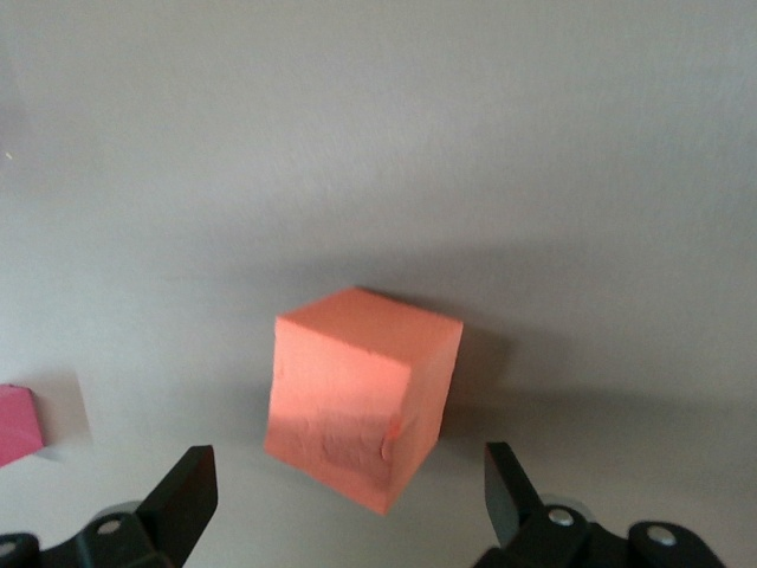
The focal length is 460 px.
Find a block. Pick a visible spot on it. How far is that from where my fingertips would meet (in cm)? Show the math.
Where the fingertips would meet: at (351, 452), depth ≈ 16.4 cm
Block: at (363, 360), depth ≈ 14.7 cm
Ahead = object depth - fingertip depth = 14.7 - 16.4 = -1.7 cm
Right of the fingertips ≈ 0.5 cm
Down from the fingertips ≈ -3.6 cm
Straight-line distance = √(ahead² + right² + down²) = √((-1.7)² + 0.5² + (-3.6)²) = 4.0 cm
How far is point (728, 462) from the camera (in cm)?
16.6
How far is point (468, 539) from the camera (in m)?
0.219
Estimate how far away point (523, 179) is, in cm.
17.7
